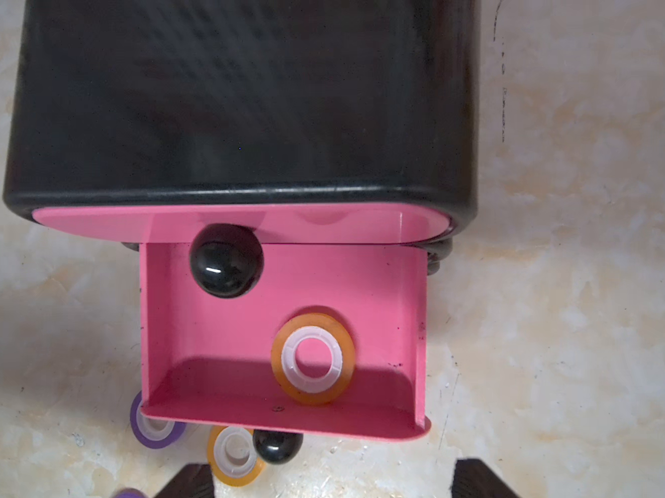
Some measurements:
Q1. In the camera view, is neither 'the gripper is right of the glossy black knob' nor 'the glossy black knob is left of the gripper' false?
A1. Yes

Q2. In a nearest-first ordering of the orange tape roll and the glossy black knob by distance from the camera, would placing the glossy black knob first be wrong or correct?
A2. Correct

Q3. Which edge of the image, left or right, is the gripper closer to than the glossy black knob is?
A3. Right

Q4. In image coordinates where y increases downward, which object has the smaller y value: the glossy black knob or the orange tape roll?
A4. The glossy black knob

